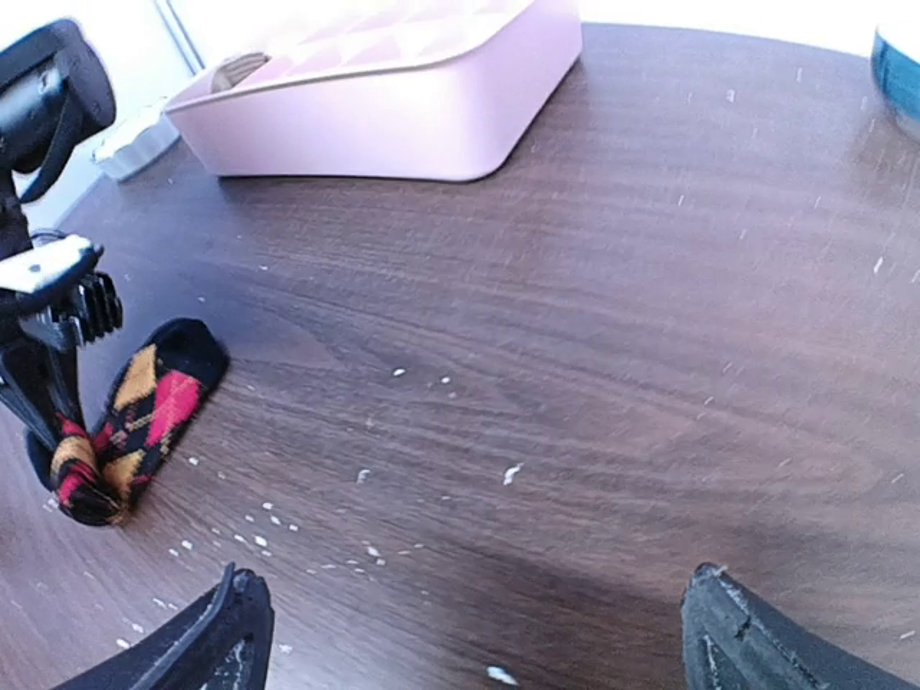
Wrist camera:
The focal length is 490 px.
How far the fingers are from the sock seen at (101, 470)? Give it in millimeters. That's about 217 mm.
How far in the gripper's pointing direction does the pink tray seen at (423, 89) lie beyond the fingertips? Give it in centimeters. 19 cm.
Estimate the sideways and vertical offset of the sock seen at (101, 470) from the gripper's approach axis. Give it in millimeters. Go 190 mm left and 53 mm down.
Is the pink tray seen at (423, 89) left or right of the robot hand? Pretty sure it's left.
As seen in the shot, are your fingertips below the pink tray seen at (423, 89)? Yes.
